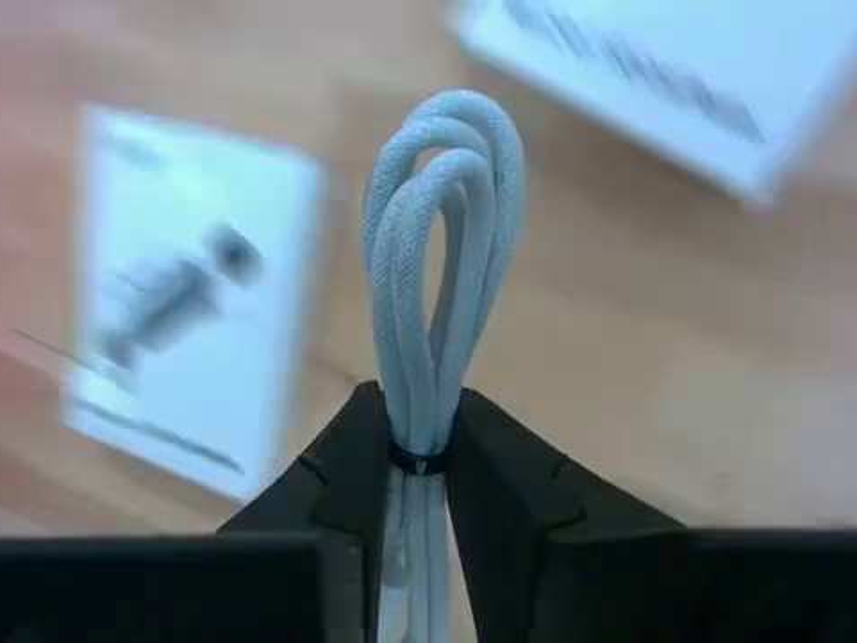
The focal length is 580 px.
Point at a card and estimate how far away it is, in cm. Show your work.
Position in the image: (200, 204)
Edges: (159, 465), (208, 129)
Size in pixels = √((208 - 159)² + (465 - 129)²) = 340 px
Physical size ≈ 12.1 cm
Depth = focal length · physical size / size in pixels = 580 · 12.1 / 340 = 20.6 cm
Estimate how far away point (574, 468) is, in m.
0.07
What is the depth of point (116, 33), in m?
0.21
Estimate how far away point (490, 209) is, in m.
0.08
